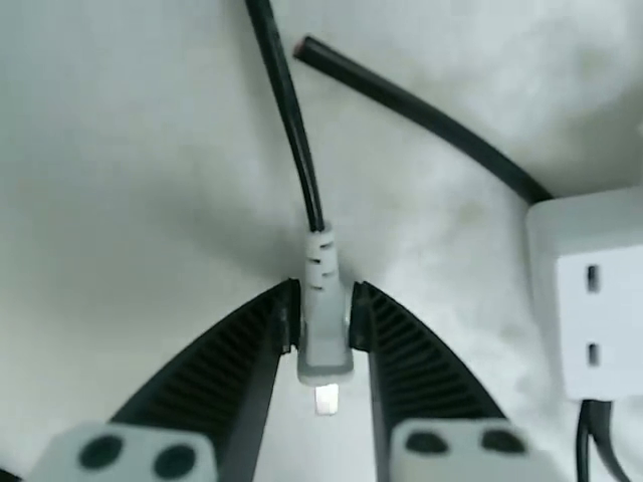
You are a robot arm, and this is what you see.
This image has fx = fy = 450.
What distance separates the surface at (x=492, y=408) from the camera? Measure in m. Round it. 0.08 m.
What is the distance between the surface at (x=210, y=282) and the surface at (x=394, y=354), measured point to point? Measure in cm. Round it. 5 cm.
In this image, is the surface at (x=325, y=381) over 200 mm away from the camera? No.
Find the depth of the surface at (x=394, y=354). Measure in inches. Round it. 4 in.
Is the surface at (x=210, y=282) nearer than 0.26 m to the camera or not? Yes.
